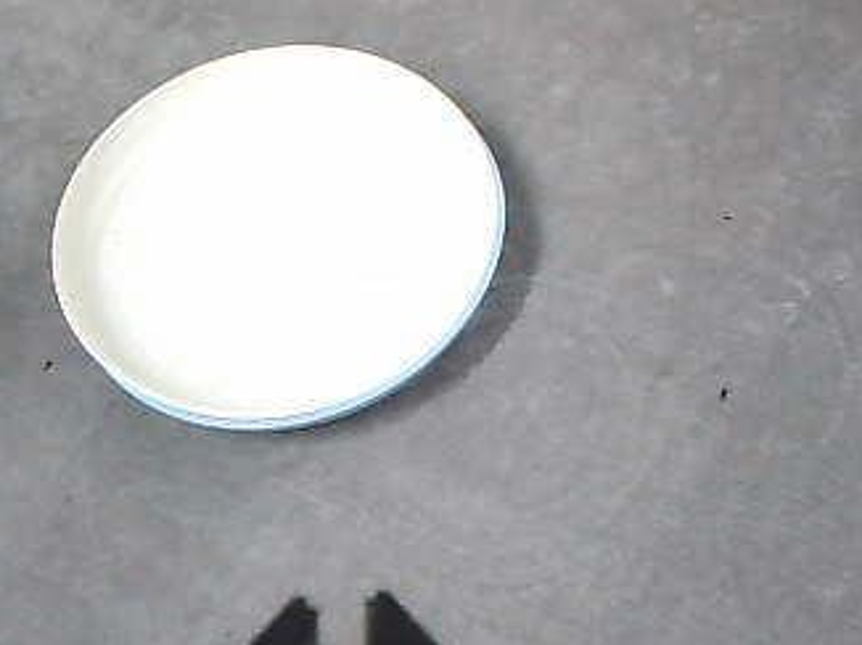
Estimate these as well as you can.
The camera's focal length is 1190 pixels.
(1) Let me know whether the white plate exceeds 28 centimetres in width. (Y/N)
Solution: N.
